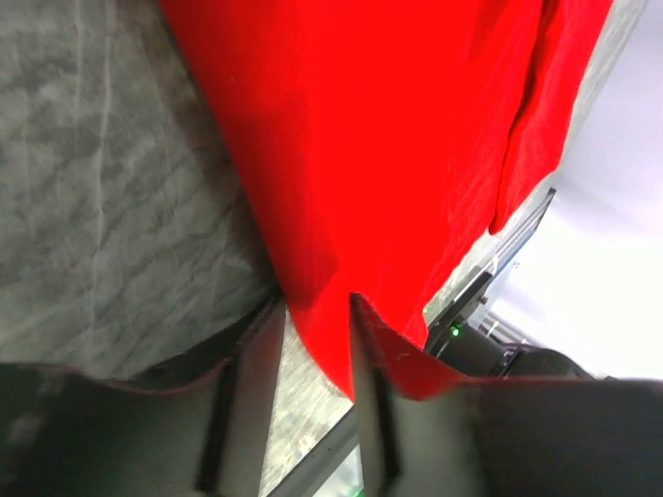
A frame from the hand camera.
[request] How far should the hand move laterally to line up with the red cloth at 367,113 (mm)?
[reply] Probably 17 mm right.
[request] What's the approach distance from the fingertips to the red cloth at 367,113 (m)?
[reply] 0.03 m along the approach axis.
